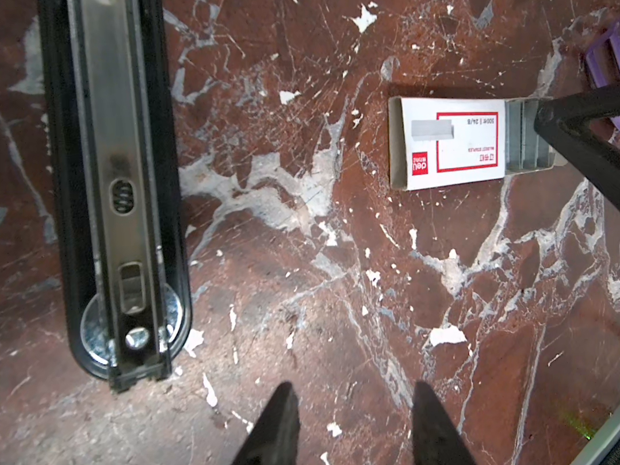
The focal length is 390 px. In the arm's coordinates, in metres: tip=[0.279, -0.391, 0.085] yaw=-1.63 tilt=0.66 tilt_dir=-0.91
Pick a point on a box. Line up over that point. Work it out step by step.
Box: pixel (456, 141)
Going straight down, the gripper lands at: (257, 310)
Gap right in the picture ≈ 0.095 m
Gap up in the picture ≈ 0.066 m
Picture right, in the arm's axes = (cos(yaw), sin(yaw)) = (cos(-1.63), sin(-1.63)) = (-0.059, -0.998)
Picture up, in the arm's axes = (-sin(yaw), cos(yaw)) = (0.998, -0.059)
Move = gap right · picture right + gap up · picture up = 0.095 · (-0.059, -0.998) + 0.066 · (0.998, -0.059) = (0.060, -0.099) m
Goal = tip + move = (0.279, -0.391) + (0.060, -0.099) = (0.339, -0.490) m
Distance to move = √(0.060² + (-0.099)²) = 0.116 m
Already lined up (within 0.02 m)? 0.116 ≥ 0.02, so no
